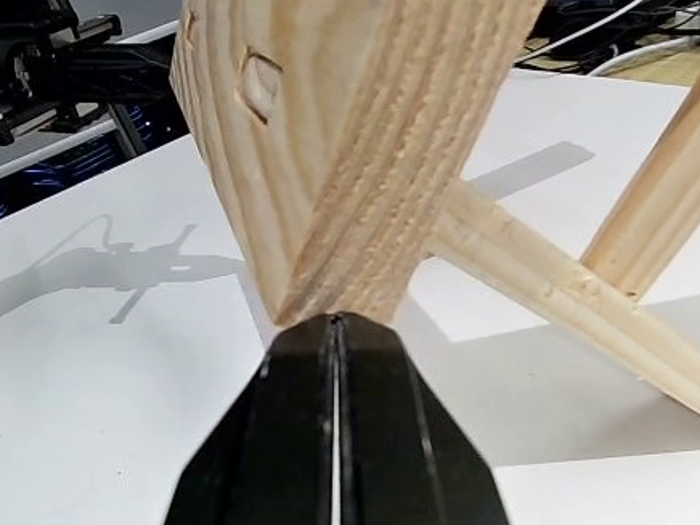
pixel x=16, y=317 camera depth: 42 cm
the slanted crossbar at x=591, y=307 camera depth: 16 cm
pixel x=614, y=222 depth value: 18 cm
nearest pick (pixel x=389, y=212, pixel x=119, y=406): pixel x=389, y=212
pixel x=474, y=50 observed depth: 9 cm
lens-to-pixel x=39, y=16 distance: 28 cm
Euclidean the slanted crossbar at x=591, y=307–pixel x=556, y=461: 10 cm
